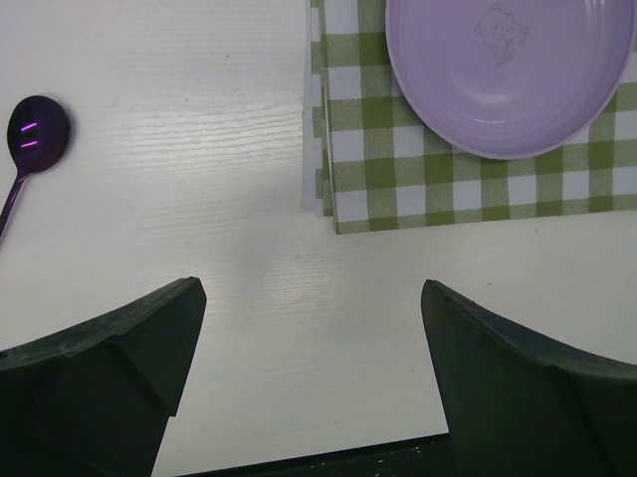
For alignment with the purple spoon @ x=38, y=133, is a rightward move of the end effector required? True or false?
False.

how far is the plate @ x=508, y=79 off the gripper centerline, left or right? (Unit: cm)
15.2 cm to the right.

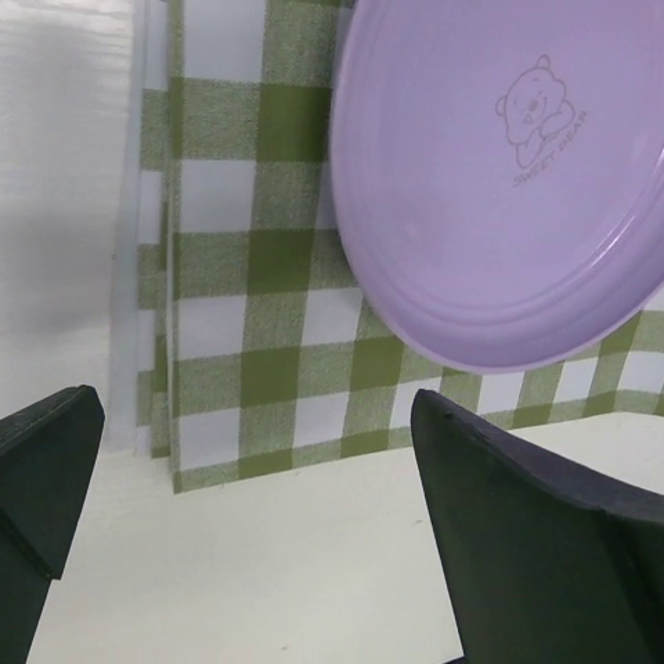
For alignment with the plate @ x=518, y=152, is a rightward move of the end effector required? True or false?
True.

